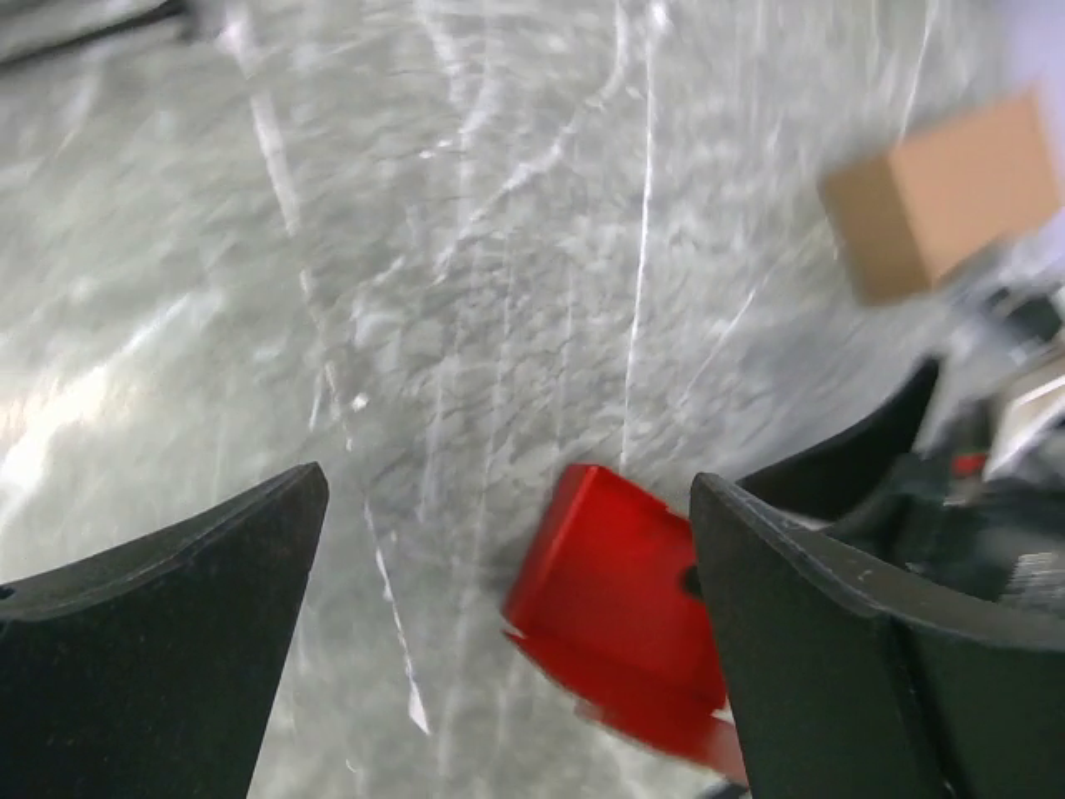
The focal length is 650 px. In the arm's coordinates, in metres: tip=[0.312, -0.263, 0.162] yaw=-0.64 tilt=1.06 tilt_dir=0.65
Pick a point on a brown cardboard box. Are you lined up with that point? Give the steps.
Brown cardboard box: pixel (970, 183)
Going straight down, the gripper lands at: (369, 477)
Error right in the image ≈ 0.360 m
Error up in the image ≈ 0.188 m
Image right, in the arm's axes = (cos(yaw), sin(yaw)) = (cos(-0.64), sin(-0.64)) = (0.802, -0.597)
Image up, in the arm's axes = (-sin(yaw), cos(yaw)) = (0.597, 0.802)
Move = error right × image right + error up × image up = 0.360 × (0.802, -0.597) + 0.188 × (0.597, 0.802) = (0.401, -0.064) m
Goal = tip + move = (0.312, -0.263) + (0.401, -0.064) = (0.713, -0.327) m
Distance to move = √(0.401² + (-0.064)²) = 0.406 m
Lined up (within 0.02 m)? 0.406 ≥ 0.02, so no
